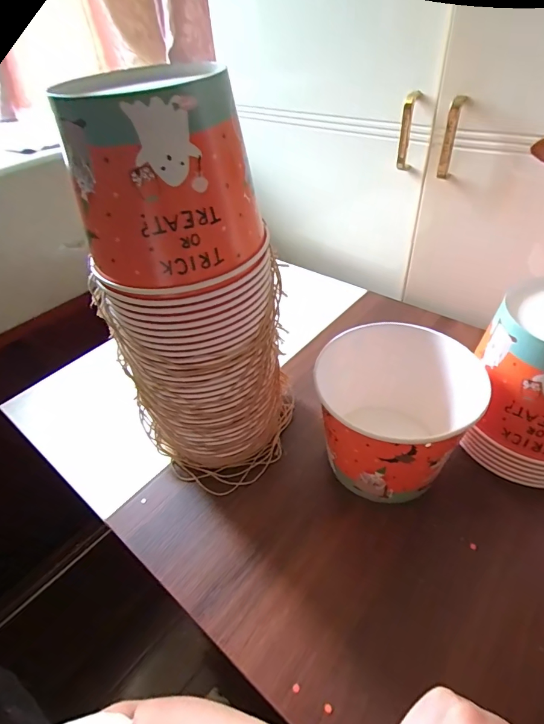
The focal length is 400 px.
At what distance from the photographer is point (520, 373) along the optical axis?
1.256ft

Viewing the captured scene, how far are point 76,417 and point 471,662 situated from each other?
726 mm

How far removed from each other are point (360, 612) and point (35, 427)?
1.997 feet

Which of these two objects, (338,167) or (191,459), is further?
(338,167)

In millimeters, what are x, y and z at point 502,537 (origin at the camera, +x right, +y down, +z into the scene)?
(231, 176, 397)

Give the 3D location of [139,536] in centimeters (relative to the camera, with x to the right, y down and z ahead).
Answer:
(-14.1, 18.6, 42.1)

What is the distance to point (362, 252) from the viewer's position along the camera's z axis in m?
0.748

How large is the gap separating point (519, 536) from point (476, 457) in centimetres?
8.7

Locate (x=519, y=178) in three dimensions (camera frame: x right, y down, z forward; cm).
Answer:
(39.5, -29.3, 63.2)

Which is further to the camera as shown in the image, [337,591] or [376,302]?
[376,302]

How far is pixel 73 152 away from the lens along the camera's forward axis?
11.75 inches

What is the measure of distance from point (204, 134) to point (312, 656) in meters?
0.427

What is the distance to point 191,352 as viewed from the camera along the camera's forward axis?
14.63 inches

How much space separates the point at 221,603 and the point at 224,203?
1.174 ft

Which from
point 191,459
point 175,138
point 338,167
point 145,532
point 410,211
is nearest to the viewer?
point 175,138

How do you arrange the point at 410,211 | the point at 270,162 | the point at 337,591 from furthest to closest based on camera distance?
the point at 410,211
the point at 270,162
the point at 337,591

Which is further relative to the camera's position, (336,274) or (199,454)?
(336,274)

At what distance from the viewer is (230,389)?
407 millimetres

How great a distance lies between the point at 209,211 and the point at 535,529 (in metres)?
0.437

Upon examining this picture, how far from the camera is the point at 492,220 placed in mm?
677

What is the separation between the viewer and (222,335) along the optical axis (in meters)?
0.375

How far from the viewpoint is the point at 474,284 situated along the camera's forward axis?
29.11 inches

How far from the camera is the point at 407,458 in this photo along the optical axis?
0.361m
